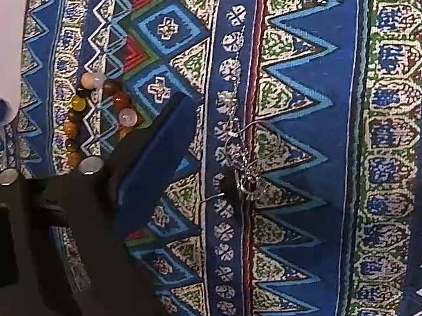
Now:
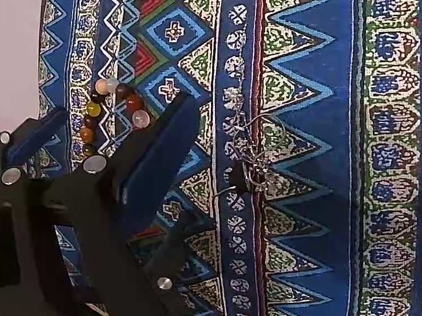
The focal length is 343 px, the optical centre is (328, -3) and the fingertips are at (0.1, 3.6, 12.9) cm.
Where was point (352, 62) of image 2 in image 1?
[354, 73]
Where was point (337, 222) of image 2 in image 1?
[329, 233]
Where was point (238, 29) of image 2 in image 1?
[236, 30]
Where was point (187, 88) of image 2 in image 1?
[179, 89]
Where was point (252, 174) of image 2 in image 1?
[243, 182]
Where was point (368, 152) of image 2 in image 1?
[365, 165]
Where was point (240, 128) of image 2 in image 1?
[233, 134]
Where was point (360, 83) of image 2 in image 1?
[360, 95]
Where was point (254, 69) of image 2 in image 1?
[251, 73]
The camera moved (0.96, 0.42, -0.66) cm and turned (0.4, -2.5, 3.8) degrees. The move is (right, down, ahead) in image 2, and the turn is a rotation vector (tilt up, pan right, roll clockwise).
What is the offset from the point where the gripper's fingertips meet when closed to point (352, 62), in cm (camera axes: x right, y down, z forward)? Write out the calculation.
In image 1: (354, 73)
Lens distortion: small
Without the rotation = (354, 73) rotated by (-0.4, 2.5, -3.8) degrees = (374, 73)
Parallax in x = 374 - 352 = 22 px
Pixels from centre = 374 - 328 = 46 px
Depth = (focal length * move right - pixels from centre * move ahead) / parallax = (343 * 0.96 - 46 * (-0.66)) / 22 = (329.28 - (-30.36)) / 22 = 359.64 / 22 = 16.3 cm
Right of the camera = (x - centre x) * depth / focal length = (352 - 328) * 16.3 / 343 = 1.1 cm
Down from the camera = (y - centre y) * depth / focal length = (62 - (-3)) * 16.3 / 343 = 3.1 cm
Offset = (right, down, depth) - fingertips = (1.1, 3.1, 16.3) - (0.1, 3.6, 12.9) = (1.0, -0.5, 3.4) cm
Between the fingers? no
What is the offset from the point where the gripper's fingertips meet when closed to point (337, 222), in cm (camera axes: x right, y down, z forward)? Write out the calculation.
In image 1: (329, 233)
Lens distortion: significant, but it mostly cancels in the depth
Without the rotation = (329, 233) rotated by (-0.4, 2.5, -3.8) degrees = (360, 236)
Parallax in x = 360 - 337 = 23 px
Pixels from centre = 360 - 328 = 32 px
Depth = (focal length * move right - pixels from centre * move ahead) / parallax = (343 * 0.96 - 32 * (-0.66)) / 23 = (329.28 - (-21.12)) / 23 = 350.4 / 23 = 15.2 cm
Right of the camera: about 0.5 cm
Down from the camera: about 11.8 cm
Offset = (right, down, depth) - fingertips = (0.5, 11.8, 15.2) - (0.1, 3.6, 12.9) = (0.4, 8.2, 2.3) cm
Between the fingers? no
